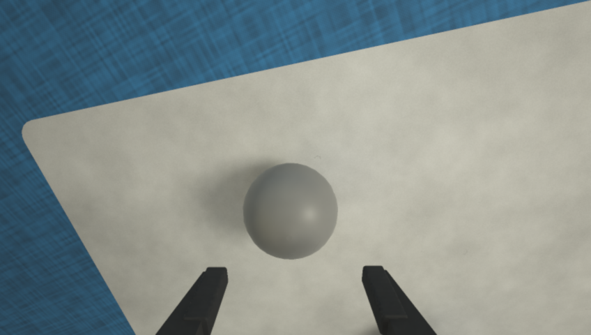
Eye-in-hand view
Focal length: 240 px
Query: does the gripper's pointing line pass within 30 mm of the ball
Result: yes
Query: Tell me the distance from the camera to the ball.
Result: 134 mm
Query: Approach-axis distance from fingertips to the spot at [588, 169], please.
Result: 89 mm
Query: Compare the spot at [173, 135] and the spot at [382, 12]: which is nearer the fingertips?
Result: the spot at [173, 135]
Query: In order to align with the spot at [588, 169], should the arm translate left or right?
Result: right
